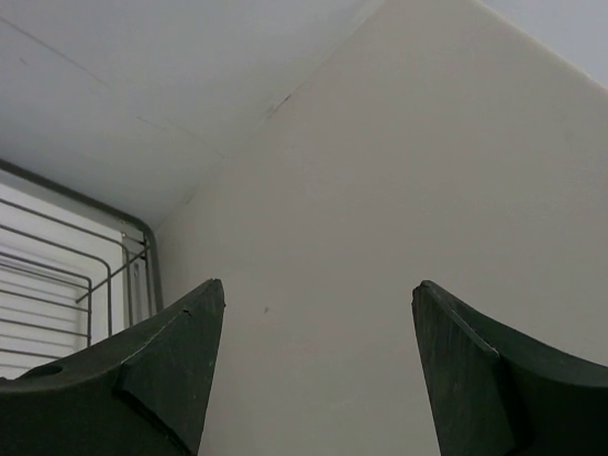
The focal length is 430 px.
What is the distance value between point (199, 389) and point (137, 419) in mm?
39

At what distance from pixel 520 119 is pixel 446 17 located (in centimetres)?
17.6

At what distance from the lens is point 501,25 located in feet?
1.434

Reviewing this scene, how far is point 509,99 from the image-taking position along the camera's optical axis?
1.337 feet

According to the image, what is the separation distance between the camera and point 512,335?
92 millimetres

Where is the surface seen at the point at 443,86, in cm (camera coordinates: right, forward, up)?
(15.3, 46.3, 15.5)

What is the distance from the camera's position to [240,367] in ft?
1.653

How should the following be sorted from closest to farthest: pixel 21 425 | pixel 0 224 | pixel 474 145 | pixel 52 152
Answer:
pixel 21 425, pixel 474 145, pixel 0 224, pixel 52 152

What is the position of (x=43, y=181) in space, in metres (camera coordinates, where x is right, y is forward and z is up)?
(-0.339, 0.577, 0.060)

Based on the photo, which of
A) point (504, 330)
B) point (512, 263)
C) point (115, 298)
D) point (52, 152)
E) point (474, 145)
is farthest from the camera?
point (52, 152)

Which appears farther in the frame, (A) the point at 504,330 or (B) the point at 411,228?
(B) the point at 411,228

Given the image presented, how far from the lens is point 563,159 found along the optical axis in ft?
1.166

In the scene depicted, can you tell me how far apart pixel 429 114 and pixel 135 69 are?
1.191 ft

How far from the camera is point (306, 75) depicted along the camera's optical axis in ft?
2.007

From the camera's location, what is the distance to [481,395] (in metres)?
0.086

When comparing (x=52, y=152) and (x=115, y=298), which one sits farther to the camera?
(x=52, y=152)

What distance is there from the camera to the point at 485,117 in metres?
0.419

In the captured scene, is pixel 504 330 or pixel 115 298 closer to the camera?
pixel 504 330

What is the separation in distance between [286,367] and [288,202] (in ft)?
0.659

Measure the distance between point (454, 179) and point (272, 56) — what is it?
12.17 inches

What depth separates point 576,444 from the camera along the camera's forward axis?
0.055 meters

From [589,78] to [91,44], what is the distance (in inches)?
20.72

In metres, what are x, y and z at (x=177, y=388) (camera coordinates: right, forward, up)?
(-0.029, 0.101, -0.037)
